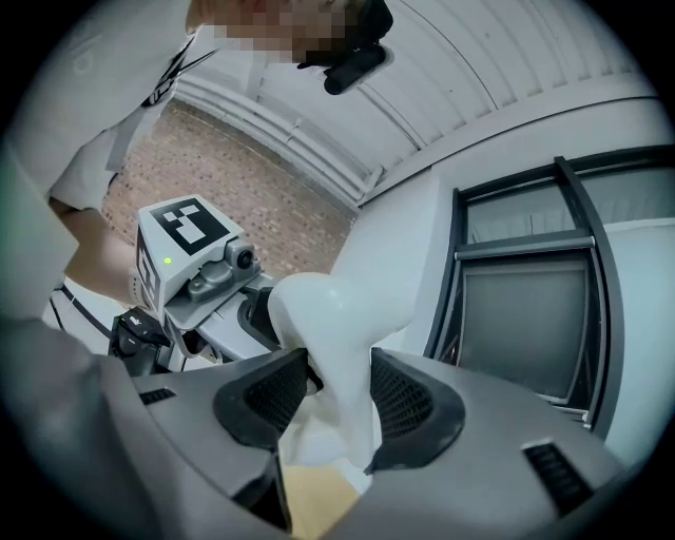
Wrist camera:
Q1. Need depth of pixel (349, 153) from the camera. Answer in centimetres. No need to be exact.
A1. 168 cm

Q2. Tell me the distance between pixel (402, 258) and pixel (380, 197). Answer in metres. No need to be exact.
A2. 1.16 m

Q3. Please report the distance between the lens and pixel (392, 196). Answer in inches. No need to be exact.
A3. 61 in

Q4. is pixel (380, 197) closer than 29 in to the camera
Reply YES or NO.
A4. NO

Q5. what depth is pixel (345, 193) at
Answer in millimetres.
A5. 1781 mm

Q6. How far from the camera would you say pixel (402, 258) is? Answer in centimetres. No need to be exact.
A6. 99 cm

